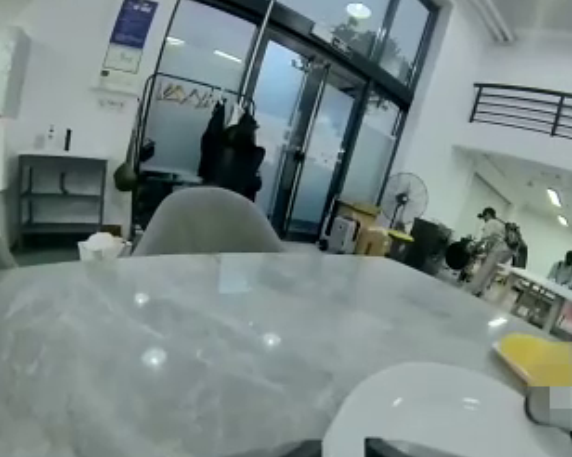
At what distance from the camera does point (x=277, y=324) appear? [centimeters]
The depth is 24 centimeters.
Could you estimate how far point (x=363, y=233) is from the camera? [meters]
Point (x=363, y=233) sits about 3.53 meters away.
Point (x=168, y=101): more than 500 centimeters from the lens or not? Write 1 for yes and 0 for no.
0
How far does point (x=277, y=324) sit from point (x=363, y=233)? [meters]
Somewhere around 3.44 meters.
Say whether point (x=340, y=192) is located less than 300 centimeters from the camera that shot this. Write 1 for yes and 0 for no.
0
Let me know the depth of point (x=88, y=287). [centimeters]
Roughly 24 centimeters.
